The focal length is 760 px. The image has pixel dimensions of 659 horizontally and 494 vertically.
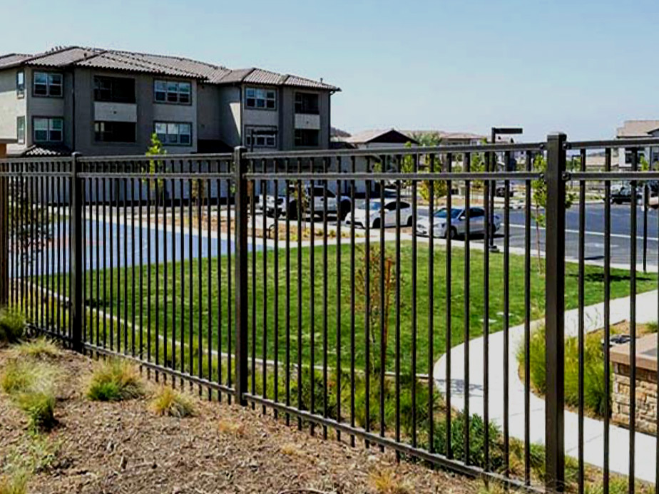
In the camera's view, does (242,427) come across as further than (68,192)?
No

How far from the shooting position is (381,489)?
3992mm

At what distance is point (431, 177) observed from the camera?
13.3 feet

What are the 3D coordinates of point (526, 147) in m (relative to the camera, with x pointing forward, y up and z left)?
(3.72, 0.49, -0.96)

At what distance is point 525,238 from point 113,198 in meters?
4.09

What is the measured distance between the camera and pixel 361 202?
33812 mm

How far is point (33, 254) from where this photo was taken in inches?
345

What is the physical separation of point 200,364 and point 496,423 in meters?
2.47

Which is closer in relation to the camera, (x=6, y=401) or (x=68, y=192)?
(x=6, y=401)

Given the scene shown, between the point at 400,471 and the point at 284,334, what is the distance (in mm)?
5875

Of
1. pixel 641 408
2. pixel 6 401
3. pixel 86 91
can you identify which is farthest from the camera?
pixel 86 91

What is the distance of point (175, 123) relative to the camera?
1794 inches

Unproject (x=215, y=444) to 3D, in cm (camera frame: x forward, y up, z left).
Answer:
(467, -121, 70)

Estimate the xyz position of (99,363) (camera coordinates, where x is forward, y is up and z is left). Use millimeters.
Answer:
(6492, -998, 1962)

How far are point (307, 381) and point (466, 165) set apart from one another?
9.63 feet

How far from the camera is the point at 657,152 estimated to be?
3.51m

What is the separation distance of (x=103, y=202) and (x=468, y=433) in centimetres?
430

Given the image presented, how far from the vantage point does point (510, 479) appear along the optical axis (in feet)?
12.9

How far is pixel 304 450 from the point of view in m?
4.75

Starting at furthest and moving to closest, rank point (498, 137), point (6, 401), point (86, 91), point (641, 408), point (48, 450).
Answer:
point (86, 91)
point (498, 137)
point (641, 408)
point (6, 401)
point (48, 450)

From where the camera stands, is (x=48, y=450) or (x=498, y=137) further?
(x=498, y=137)

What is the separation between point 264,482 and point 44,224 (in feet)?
19.2

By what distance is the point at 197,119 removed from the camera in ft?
156
